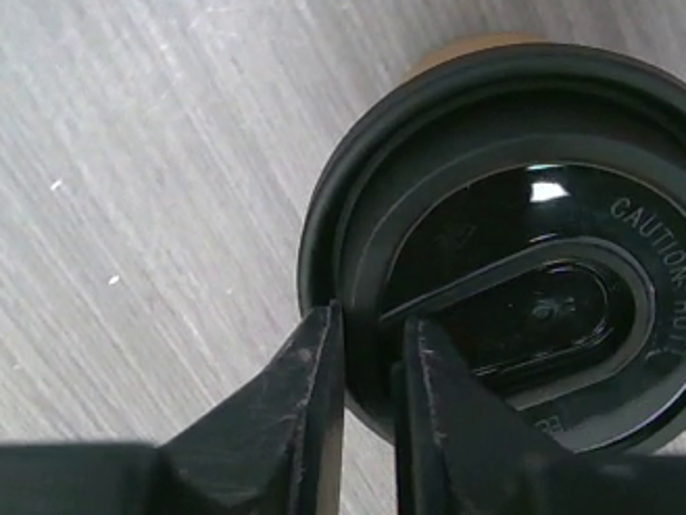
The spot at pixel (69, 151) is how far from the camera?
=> 24.4 cm
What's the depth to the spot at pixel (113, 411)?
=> 28.6 cm
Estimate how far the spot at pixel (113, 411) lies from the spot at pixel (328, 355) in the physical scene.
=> 18.8 cm
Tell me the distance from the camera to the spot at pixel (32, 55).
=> 23.1 cm
